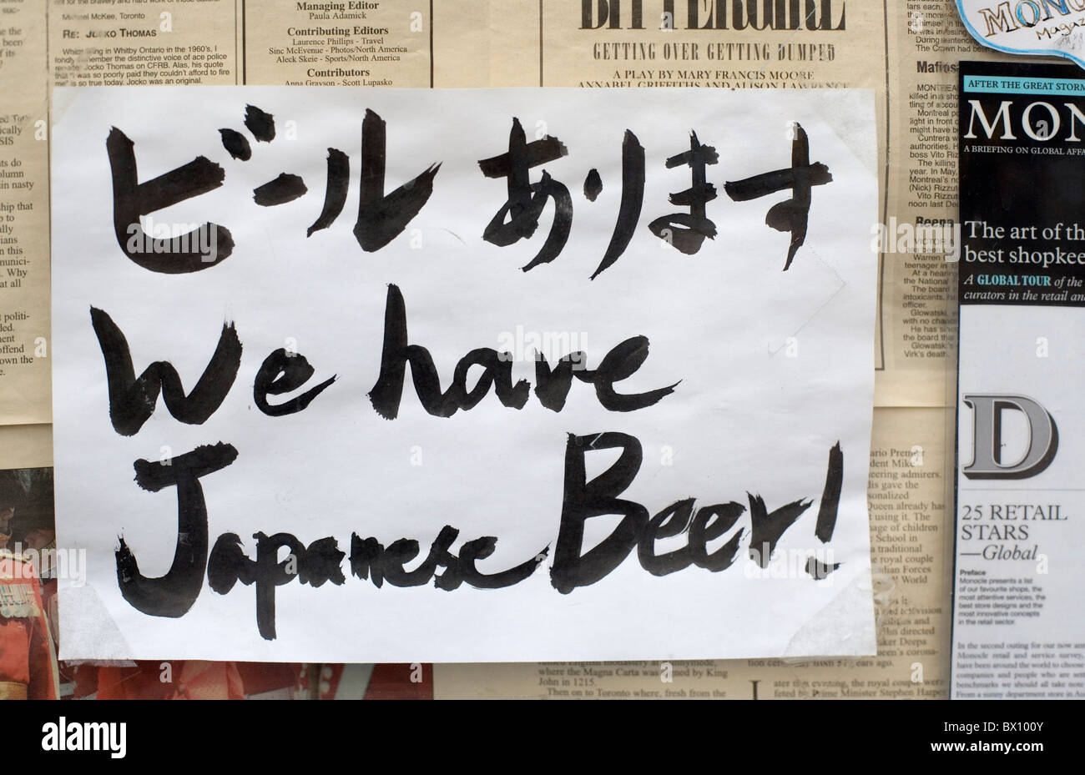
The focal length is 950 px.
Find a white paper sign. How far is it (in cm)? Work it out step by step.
Location: (430, 394)
Edge pixels: (58, 368), (872, 374)
Size in the image = sqrt((872 - 58)**2 + (374 - 368)**2) = 814 px
Real size ~ 29.5 cm
Depth = focal length * real size / size in the image = 950 * 29.5 / 814 = 34.4 cm
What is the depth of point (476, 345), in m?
0.34
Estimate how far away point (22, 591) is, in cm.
34.9
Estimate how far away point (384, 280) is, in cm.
34.2
